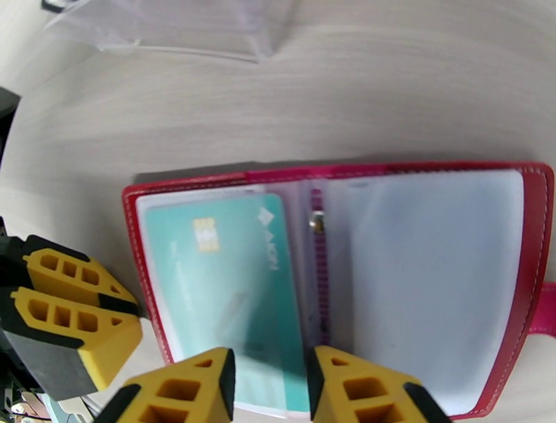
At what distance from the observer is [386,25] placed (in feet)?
0.222

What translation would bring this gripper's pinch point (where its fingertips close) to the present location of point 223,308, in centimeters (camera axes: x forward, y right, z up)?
(1.2, -2.1, 1.5)

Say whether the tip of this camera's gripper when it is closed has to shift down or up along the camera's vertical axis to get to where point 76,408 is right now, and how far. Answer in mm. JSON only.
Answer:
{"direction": "down", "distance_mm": 180}

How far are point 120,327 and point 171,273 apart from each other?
0.117ft

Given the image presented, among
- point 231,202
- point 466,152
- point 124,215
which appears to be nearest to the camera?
point 466,152

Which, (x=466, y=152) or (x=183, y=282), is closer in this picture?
(x=466, y=152)

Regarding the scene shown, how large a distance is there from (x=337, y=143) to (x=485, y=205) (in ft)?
0.162

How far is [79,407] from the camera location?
22.2cm

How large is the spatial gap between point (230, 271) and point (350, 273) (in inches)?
1.56

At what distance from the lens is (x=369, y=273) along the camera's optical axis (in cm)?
8.7

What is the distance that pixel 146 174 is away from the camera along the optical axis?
109 mm

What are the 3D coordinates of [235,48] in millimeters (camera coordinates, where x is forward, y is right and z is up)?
(85, -13, 56)

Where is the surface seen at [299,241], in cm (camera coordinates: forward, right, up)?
(8.9, 0.7, -0.8)

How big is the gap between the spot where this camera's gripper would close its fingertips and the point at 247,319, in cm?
2.0

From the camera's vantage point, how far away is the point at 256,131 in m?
0.090

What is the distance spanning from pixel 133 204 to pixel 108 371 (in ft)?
0.245

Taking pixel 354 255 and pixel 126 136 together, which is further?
pixel 126 136

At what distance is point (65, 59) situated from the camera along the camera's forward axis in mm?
119

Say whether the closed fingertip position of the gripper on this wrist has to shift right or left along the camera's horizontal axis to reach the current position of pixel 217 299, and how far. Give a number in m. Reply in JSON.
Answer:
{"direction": "left", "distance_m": 0.023}

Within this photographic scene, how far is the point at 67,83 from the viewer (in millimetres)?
121

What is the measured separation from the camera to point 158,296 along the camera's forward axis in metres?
0.115

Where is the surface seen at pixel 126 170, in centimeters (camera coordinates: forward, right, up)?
(11.3, -6.4, 1.9)

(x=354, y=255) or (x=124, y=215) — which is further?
(x=124, y=215)

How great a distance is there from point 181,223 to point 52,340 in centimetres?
7.1

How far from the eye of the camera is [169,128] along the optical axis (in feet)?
0.331

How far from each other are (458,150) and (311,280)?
6.1 centimetres

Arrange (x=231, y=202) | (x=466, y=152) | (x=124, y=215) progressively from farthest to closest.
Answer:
(x=124, y=215)
(x=231, y=202)
(x=466, y=152)
